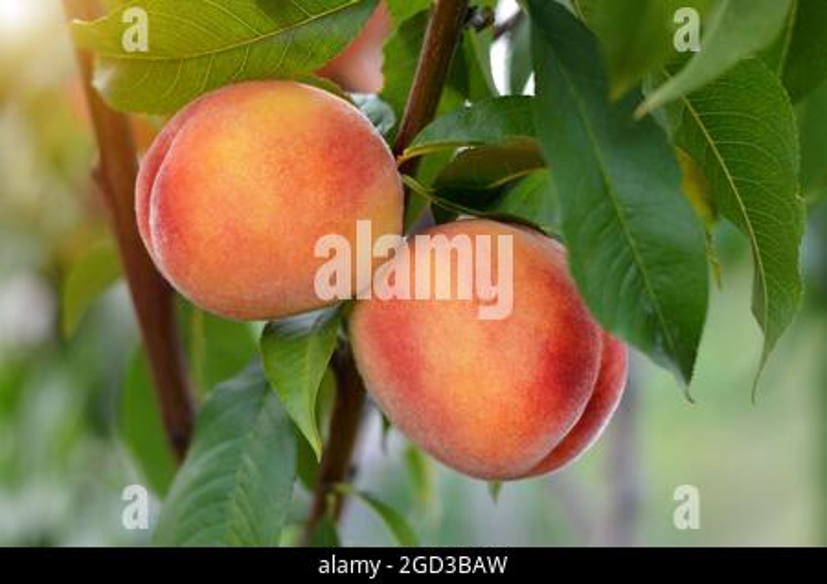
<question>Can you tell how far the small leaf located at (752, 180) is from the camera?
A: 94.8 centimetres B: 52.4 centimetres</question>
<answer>B</answer>
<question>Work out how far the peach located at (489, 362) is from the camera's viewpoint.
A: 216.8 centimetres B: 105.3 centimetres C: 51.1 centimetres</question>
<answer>C</answer>
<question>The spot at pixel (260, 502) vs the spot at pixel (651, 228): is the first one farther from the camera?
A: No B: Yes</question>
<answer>B</answer>
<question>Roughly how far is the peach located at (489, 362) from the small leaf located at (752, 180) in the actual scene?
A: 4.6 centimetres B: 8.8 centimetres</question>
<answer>B</answer>
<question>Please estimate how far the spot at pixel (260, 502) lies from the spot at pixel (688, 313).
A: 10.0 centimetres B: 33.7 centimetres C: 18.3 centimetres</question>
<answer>C</answer>
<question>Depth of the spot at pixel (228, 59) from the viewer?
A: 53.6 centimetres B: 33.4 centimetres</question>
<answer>A</answer>
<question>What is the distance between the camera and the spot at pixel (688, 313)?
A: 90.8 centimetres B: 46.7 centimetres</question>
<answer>B</answer>
